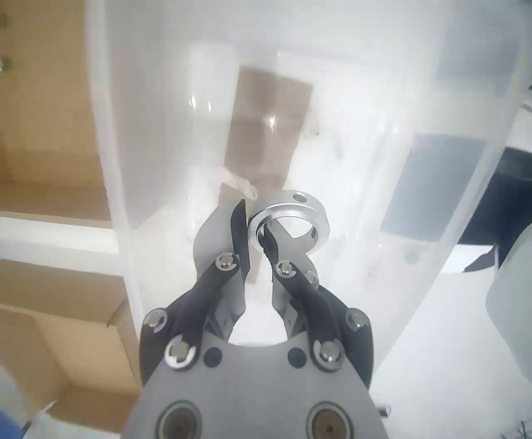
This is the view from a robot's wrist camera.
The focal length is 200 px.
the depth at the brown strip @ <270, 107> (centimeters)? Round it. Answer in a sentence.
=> In camera coordinates, the brown strip @ <270, 107> has a depth of 17 centimeters.
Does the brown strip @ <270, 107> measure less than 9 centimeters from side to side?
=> yes
